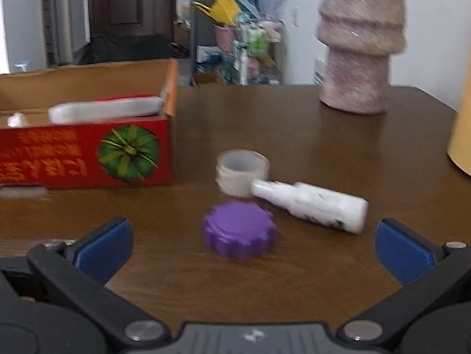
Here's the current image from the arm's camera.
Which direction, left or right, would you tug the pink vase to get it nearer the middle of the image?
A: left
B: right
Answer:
A
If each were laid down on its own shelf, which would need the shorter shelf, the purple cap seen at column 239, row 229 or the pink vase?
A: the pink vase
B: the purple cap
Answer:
B
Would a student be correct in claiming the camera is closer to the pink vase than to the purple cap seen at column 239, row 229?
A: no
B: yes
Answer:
A
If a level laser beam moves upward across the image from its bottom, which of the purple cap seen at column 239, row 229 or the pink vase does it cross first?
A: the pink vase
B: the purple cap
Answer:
B
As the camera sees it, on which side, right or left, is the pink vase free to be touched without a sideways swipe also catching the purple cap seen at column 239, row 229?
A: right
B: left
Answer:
A
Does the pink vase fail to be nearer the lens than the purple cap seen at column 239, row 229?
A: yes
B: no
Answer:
A
